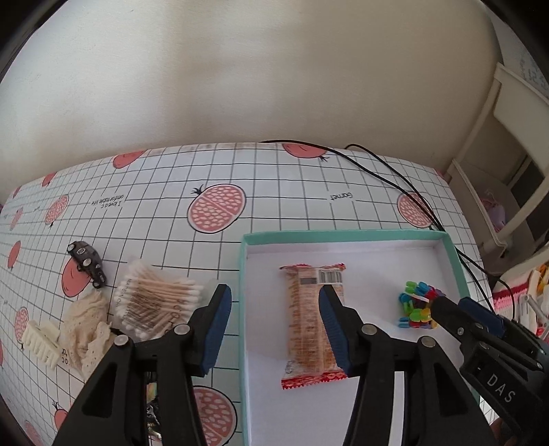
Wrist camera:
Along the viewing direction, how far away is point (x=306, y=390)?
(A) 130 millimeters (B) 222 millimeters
(A)
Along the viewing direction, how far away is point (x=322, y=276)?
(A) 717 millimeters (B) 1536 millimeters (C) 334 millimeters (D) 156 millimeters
(D)
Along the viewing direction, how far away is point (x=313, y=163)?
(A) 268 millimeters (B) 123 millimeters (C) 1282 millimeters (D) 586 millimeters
(A)
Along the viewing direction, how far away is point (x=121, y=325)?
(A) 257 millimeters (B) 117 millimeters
(B)
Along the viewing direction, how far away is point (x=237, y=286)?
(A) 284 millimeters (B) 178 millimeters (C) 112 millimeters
(B)
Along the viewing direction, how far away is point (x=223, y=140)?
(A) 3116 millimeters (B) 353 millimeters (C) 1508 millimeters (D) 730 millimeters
(B)
